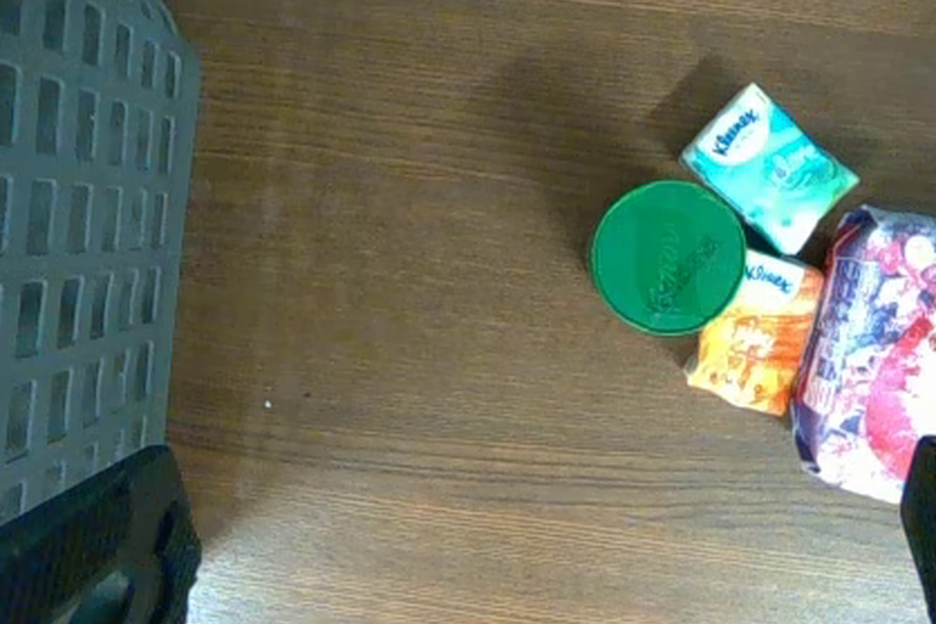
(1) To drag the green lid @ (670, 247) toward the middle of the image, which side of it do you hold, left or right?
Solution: Left.
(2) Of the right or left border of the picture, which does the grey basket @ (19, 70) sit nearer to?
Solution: Left.
